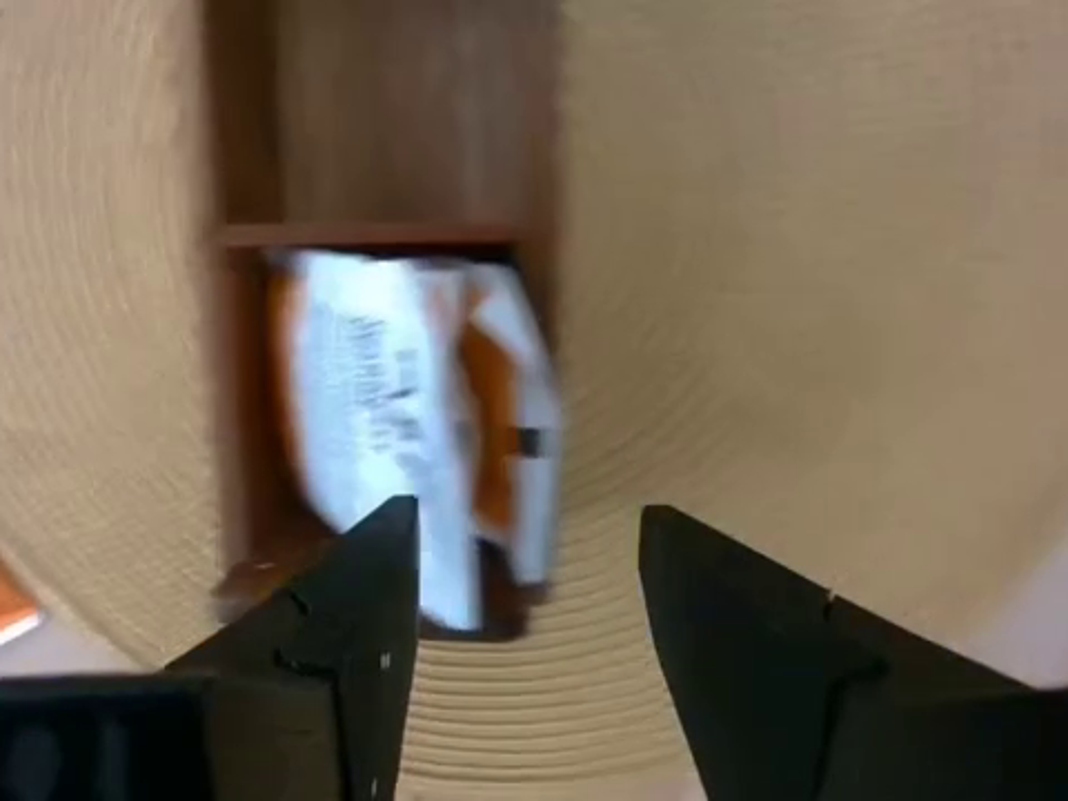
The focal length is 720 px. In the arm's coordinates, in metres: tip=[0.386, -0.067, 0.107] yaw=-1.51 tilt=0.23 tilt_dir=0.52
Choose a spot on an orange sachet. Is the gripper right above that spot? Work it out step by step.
Orange sachet: at (401, 434)
Going straight down, the gripper lands at: (542, 482)
Offset right in the picture ≈ -0.024 m
Offset up in the picture ≈ 0.011 m
Picture right, in the arm's axes = (cos(yaw), sin(yaw)) = (cos(-1.51), sin(-1.51)) = (0.061, -0.998)
Picture up, in the arm's axes = (-sin(yaw), cos(yaw)) = (0.998, 0.061)
Move = offset right · picture right + offset up · picture up = -0.024 · (0.061, -0.998) + 0.011 · (0.998, 0.061) = (0.010, 0.025) m
Goal = tip + move = (0.386, -0.067) + (0.010, 0.025) = (0.396, -0.042) m
Length of the move = √(0.010² + 0.025²) = 0.027 m
Lined up (within 0.02 m)? 0.027 ≥ 0.02, so no
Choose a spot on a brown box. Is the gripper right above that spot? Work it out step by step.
Brown box: at (386, 123)
Going straight down, the gripper lands at: (542, 482)
Offset right in the picture ≈ -0.042 m
Offset up in the picture ≈ 0.081 m
Picture right, in the arm's axes = (cos(yaw), sin(yaw)) = (cos(-1.51), sin(-1.51)) = (0.061, -0.998)
Picture up, in the arm's axes = (-sin(yaw), cos(yaw)) = (0.998, 0.061)
Move = offset right · picture right + offset up · picture up = -0.042 · (0.061, -0.998) + 0.081 · (0.998, 0.061) = (0.078, 0.047) m
Goal = tip + move = (0.386, -0.067) + (0.078, 0.047) = (0.464, -0.020) m
Length of the move = √(0.078² + 0.047²) = 0.091 m
Lined up (within 0.02 m)? 0.091 ≥ 0.02, so no
